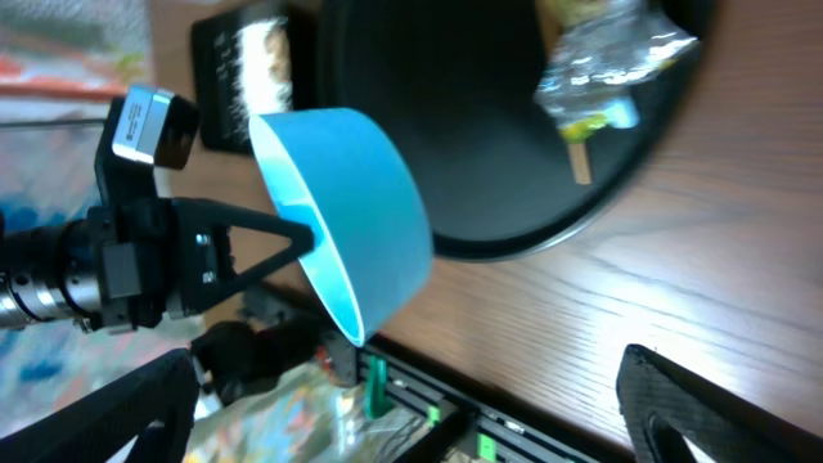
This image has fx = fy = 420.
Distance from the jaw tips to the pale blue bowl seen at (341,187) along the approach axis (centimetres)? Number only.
8.4
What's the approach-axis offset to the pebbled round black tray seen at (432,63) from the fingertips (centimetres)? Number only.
33.9
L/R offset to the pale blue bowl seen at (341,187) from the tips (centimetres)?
2.6 to the left
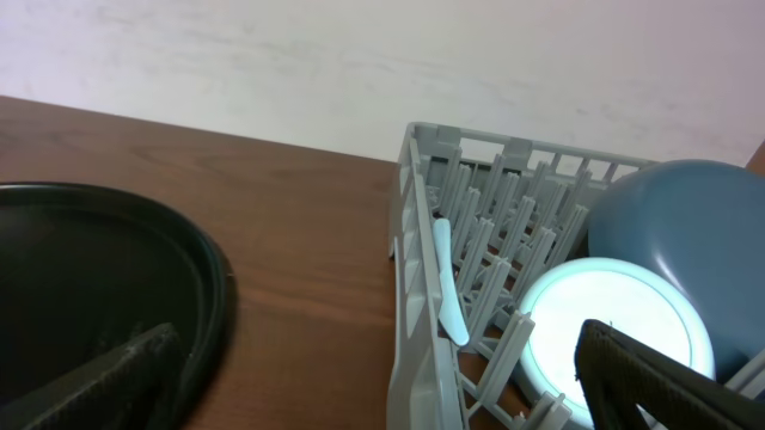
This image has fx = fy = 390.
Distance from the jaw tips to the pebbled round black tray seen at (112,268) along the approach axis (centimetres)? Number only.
20.2
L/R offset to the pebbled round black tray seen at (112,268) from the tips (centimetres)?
22.5 to the left
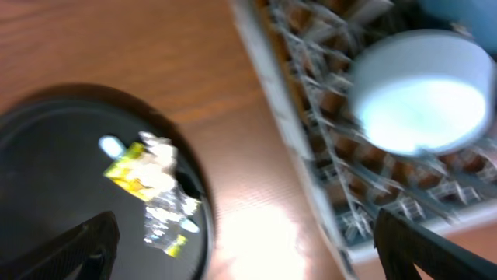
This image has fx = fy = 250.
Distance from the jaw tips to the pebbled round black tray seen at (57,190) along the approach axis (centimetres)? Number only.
21.9
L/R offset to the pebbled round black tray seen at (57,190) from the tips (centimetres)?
27.0 to the left
